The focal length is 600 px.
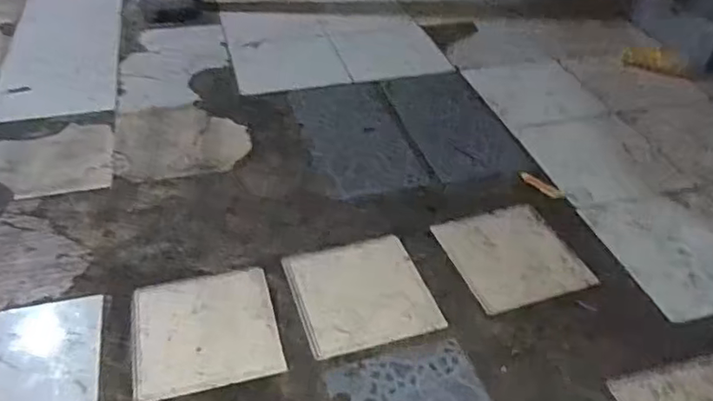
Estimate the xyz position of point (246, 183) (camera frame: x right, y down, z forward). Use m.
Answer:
(-0.317, -0.049, 1.708)

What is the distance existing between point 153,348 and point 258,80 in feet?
3.857

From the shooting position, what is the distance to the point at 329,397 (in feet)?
3.829

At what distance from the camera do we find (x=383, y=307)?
1.347 meters

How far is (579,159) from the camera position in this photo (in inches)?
73.38

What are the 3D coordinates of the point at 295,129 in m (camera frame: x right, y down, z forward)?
(-0.194, -0.226, 1.899)

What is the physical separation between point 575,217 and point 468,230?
309 mm

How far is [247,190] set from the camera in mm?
1681

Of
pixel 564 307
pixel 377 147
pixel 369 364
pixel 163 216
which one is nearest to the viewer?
pixel 369 364

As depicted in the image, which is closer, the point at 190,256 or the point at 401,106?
the point at 190,256

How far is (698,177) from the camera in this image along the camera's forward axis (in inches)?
75.09

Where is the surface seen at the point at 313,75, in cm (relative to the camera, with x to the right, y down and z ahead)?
(-16.1, -46.6, 221.4)

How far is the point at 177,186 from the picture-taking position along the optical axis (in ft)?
5.554

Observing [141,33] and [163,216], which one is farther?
[141,33]

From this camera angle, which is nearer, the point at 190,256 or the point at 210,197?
the point at 190,256

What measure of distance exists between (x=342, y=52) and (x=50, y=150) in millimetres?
1125

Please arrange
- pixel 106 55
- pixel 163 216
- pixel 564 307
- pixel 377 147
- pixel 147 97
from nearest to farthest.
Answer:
1. pixel 564 307
2. pixel 163 216
3. pixel 377 147
4. pixel 147 97
5. pixel 106 55

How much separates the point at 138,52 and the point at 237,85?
52.5 cm

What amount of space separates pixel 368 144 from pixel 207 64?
2.681 feet

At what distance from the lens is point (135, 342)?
1261 mm

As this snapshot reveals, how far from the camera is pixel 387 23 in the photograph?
2630mm

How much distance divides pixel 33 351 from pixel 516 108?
1600mm

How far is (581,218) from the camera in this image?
5.426ft
